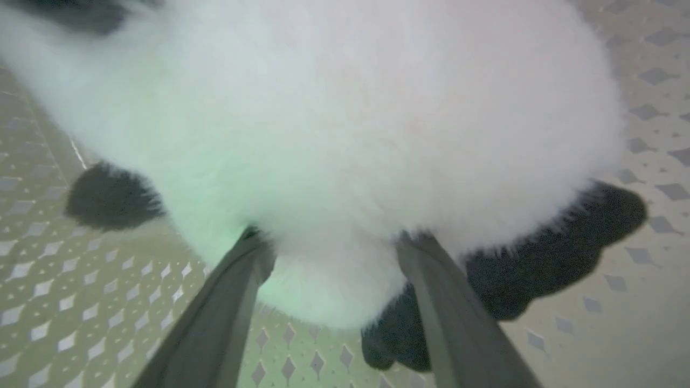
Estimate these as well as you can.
Q: How far off is the spot at <45, 255> from whoever took this picture? Use cm.
A: Roughly 11.8 centimetres.
Q: Estimate the camera's range to the spot at <47, 134>. Use cm.
A: Roughly 12.0 centimetres.
Q: Quick check: how far is the spot at <45, 255> from the spot at <47, 134>? Use cm.
A: Roughly 5.8 centimetres.
